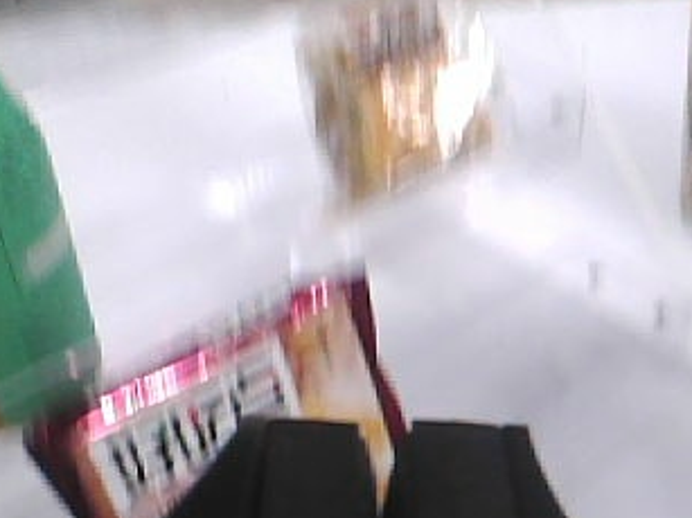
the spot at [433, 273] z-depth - 636 millimetres
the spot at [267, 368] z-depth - 417 millimetres
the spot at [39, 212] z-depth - 375 millimetres
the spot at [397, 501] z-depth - 101 millimetres
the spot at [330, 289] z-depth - 435 millimetres
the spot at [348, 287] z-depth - 439 millimetres
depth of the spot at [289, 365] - 423 millimetres
